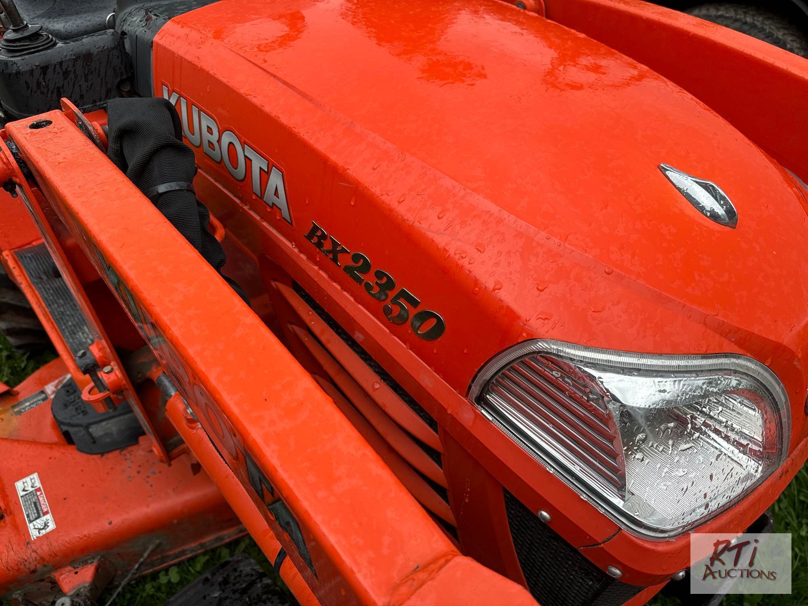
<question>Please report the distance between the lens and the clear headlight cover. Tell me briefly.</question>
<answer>Roughly 28 inches from the viewpoint.</answer>
